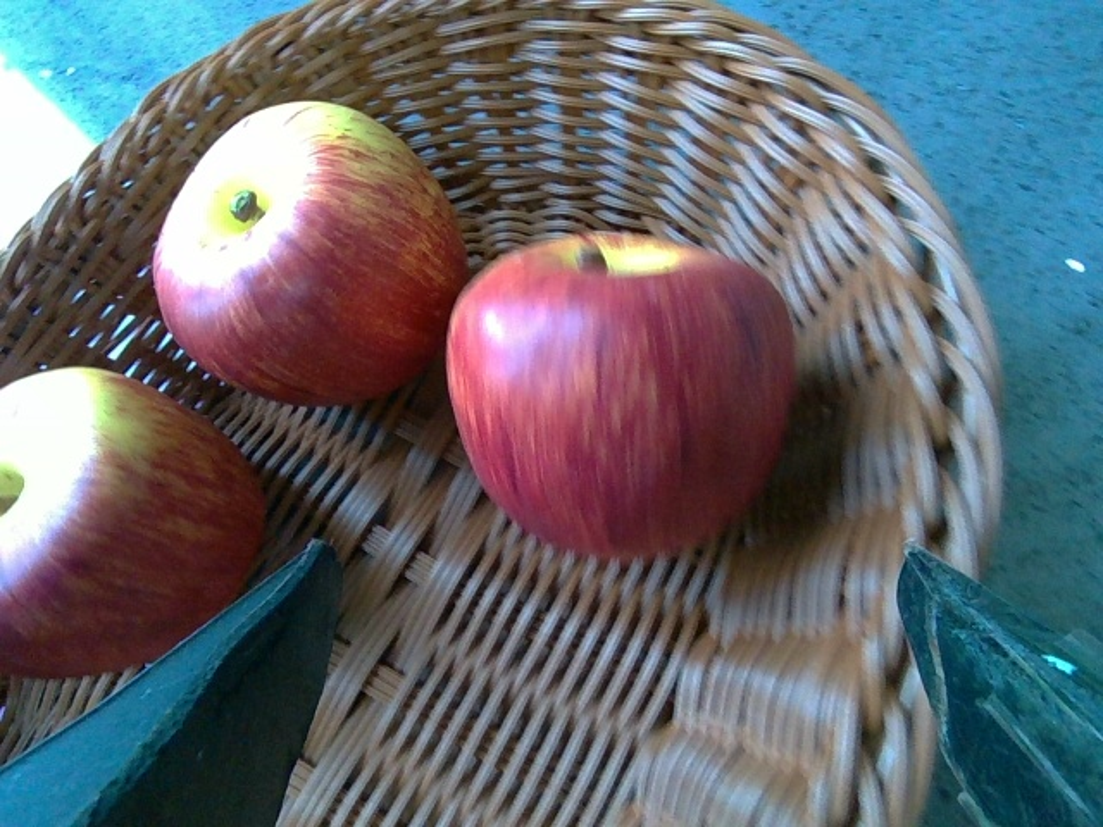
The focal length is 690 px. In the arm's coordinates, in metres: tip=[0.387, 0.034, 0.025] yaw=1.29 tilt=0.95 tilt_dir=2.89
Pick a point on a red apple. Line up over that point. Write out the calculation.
Red apple: pixel (623, 362)
Going straight down, the gripper lands at: (591, 636)
Offset right in the image ≈ 0.003 m
Offset up in the image ≈ 0.036 m
Image right, in the arm's axes = (cos(yaw), sin(yaw)) = (cos(1.29), sin(1.29)) = (0.277, 0.961)
Image up, in the arm's axes = (-sin(yaw), cos(yaw)) = (-0.961, 0.277)
Move = offset right · image right + offset up · image up = 0.003 · (0.277, 0.961) + 0.036 · (-0.961, 0.277) = (-0.034, 0.013) m
Goal = tip + move = (0.387, 0.034) + (-0.034, 0.013) = (0.353, 0.047) m
Distance to move = √((-0.034)² + 0.013²) = 0.036 m
Already lined up (within 0.02 m)? 0.036 ≥ 0.02, so no
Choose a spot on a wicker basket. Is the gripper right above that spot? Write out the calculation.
Wicker basket: pixel (519, 681)
Going straight down, the gripper lands at: (591, 636)
Offset right in the image ≈ -0.018 m
Offset up in the image ≈ -0.010 m
Image right, in the arm's axes = (cos(yaw), sin(yaw)) = (cos(1.29), sin(1.29)) = (0.277, 0.961)
Image up, in the arm's axes = (-sin(yaw), cos(yaw)) = (-0.961, 0.277)
Move = offset right · image right + offset up · image up = -0.018 · (0.277, 0.961) + (-0.010) · (-0.961, 0.277) = (0.005, -0.020) m
Goal = tip + move = (0.387, 0.034) + (0.005, -0.020) = (0.392, 0.014) m
Distance to move = √(0.005² + (-0.020)²) = 0.021 m
Lined up (within 0.02 m)? 0.021 ≥ 0.02, so no
